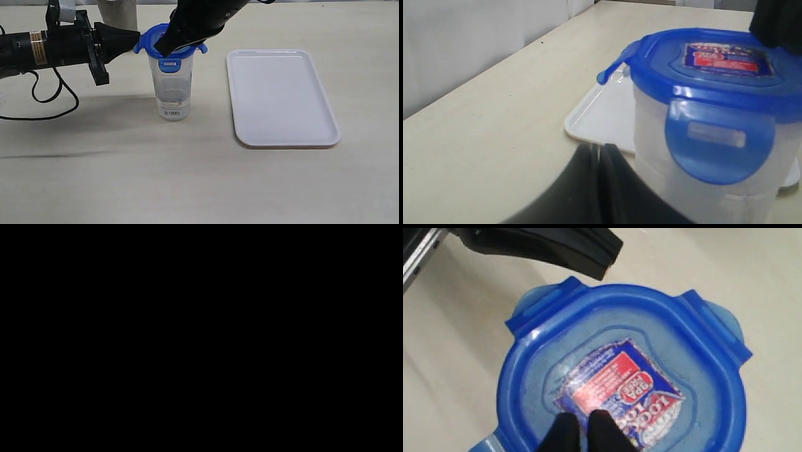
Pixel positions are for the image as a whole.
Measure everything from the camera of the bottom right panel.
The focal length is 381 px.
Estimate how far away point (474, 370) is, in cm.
31.0
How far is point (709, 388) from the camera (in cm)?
13.1
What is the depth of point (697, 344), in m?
0.134
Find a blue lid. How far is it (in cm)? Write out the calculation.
Position in the image: (661, 328)
Opposite edges: (497, 393), (747, 420)
Size in pixels = √((747 - 497)² + (420 - 393)²) = 251 px
Real size ≈ 8.4 cm
Depth = focal length · real size / size in pixels = 381 · 8.4 / 251 = 12.8 cm
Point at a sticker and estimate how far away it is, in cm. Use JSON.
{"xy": [626, 389], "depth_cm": 13.1}
